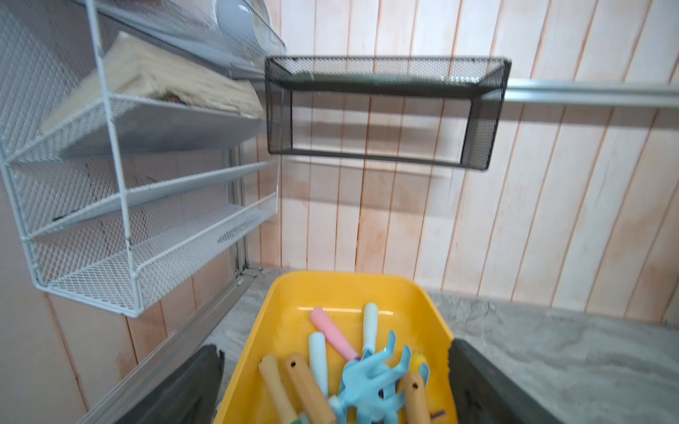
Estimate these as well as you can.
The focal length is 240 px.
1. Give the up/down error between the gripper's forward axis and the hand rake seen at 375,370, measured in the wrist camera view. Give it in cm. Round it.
21 cm down.
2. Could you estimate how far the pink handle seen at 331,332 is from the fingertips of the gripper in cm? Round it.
Roughly 29 cm.
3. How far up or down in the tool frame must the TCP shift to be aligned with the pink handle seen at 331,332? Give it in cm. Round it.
22 cm down.
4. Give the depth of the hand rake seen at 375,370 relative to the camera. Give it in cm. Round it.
Roughly 30 cm.
